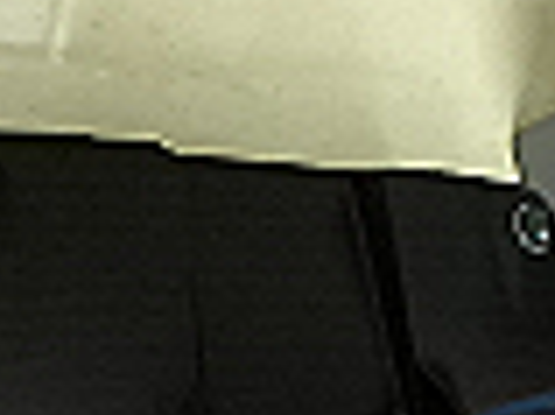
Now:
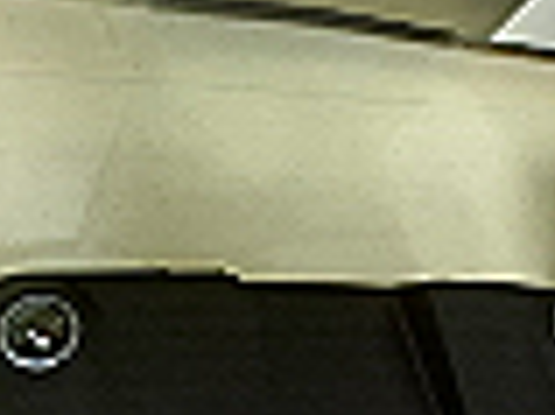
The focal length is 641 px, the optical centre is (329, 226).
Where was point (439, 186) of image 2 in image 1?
[420, 63]
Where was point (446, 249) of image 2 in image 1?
[420, 132]
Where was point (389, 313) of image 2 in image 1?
[339, 193]
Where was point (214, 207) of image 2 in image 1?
[168, 67]
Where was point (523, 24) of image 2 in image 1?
out of view
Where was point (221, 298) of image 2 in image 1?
[149, 172]
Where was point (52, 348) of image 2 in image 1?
out of view
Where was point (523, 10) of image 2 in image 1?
out of view
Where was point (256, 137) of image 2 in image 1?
out of view
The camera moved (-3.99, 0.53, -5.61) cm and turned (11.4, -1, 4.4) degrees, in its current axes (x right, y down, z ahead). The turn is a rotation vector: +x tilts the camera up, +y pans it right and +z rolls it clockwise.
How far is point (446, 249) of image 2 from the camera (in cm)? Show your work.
In image 1: (420, 132)
Lens distortion: small
Corrected for the turn = (420, 132) rotated by (-11.4, 1, -4.4) degrees = (428, 253)
Parallax in x = 428 - 446 = -18 px
Pixels from centre = 428 - 329 = 99 px
Depth = (focal length * move right - pixels from centre * move ahead) / parallax = (641 * (-3.99) - 99 * (-5.61)) / (-18) = (-2557.59 - (-555.39)) / (-18) = -2002.2 / (-18) = 111.2 cm
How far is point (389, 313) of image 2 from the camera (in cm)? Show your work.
In image 1: (339, 193)
Lens distortion: small
Corrected for the turn = (339, 193) rotated by (-11.4, 1, -4.4) degrees = (353, 320)
Parallax in x = 353 - 389 = -36 px
Pixels from centre = 353 - 329 = 24 px
Depth = (focal length * move right - pixels from centre * move ahead) / parallax = (641 * (-3.99) - 24 * (-5.61)) / (-36) = (-2557.59 - (-134.64)) / (-36) = -2422.95 / (-36) = 67.3 cm
